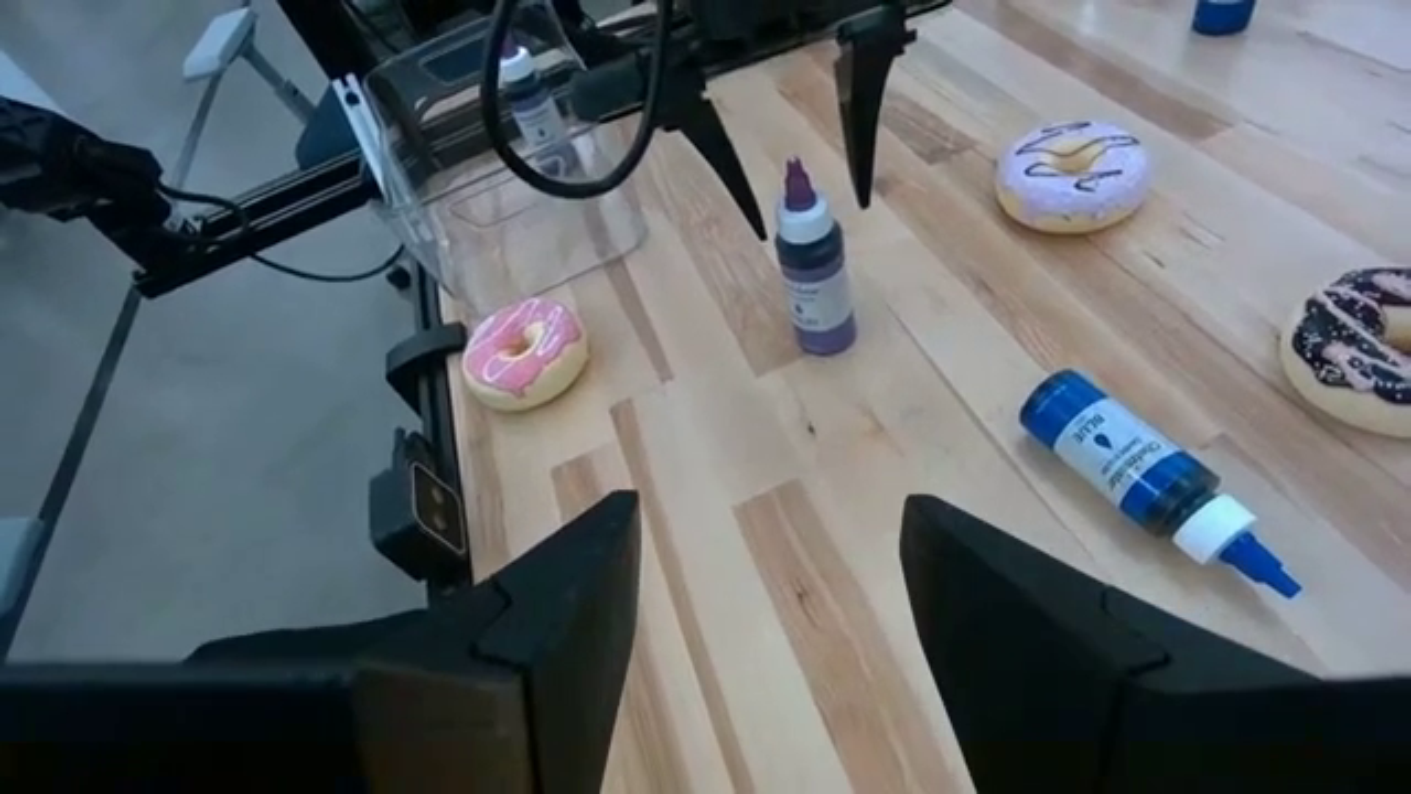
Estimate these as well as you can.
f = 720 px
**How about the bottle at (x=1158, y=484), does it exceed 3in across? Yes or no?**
No

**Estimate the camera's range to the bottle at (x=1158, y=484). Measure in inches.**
The camera is 11.2in from the bottle at (x=1158, y=484).

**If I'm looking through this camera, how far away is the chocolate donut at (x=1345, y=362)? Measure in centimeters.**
That's 29.9cm.

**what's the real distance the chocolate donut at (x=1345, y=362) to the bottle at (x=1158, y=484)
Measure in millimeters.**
About 102mm, straight-line.

